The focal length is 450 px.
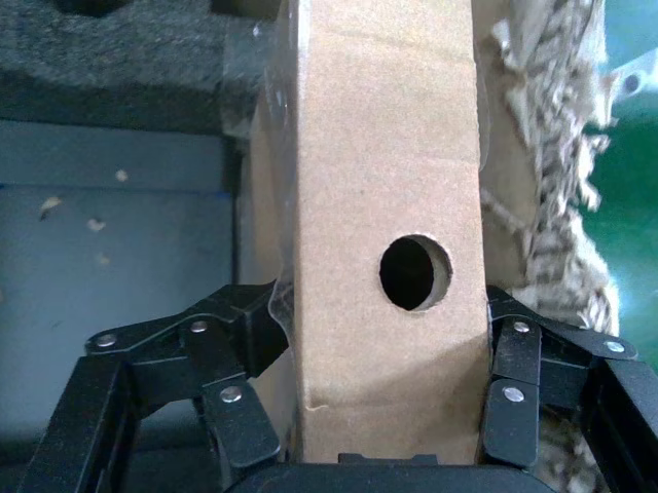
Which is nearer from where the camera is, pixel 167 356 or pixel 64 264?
pixel 167 356

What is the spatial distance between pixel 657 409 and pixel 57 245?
0.32m

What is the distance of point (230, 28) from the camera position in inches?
9.43

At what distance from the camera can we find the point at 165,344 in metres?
0.11

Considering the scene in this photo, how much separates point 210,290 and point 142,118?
0.12 meters

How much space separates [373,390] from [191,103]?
20.9 cm

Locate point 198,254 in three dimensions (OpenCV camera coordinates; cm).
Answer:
(-9.0, 0.5, 31.2)

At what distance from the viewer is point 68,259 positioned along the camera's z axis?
0.957 feet

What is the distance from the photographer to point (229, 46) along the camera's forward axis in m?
0.24

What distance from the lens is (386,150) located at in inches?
4.40

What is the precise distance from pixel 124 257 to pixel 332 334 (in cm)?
23.9

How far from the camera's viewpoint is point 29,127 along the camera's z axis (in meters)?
0.28

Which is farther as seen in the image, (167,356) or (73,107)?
(73,107)

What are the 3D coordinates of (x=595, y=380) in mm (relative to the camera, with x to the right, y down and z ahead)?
(62, 31, 102)

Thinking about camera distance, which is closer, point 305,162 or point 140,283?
point 305,162

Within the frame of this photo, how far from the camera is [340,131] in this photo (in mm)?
109

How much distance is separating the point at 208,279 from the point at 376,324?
0.747 ft

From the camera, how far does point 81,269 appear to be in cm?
29.4

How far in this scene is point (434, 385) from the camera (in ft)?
0.36

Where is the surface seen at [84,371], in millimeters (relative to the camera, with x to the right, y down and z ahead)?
(-51, 26, 95)

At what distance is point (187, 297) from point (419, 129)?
0.782ft
